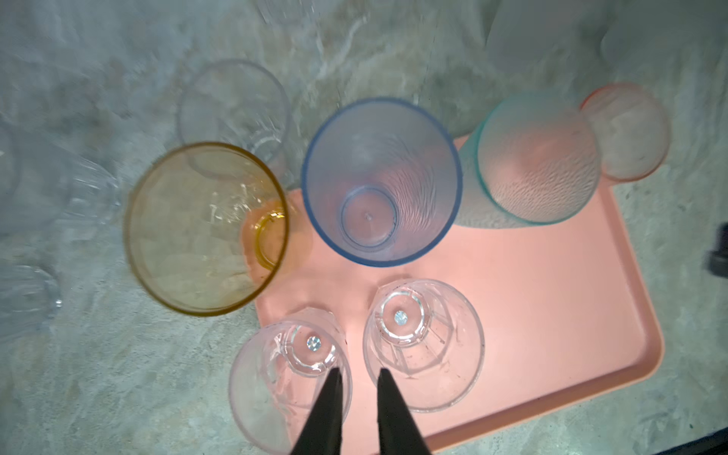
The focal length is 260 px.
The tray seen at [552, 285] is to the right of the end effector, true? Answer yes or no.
yes

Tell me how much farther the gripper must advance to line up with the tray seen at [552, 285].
Around 0.153 m forward.

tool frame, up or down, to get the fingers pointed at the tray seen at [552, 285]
Move down.

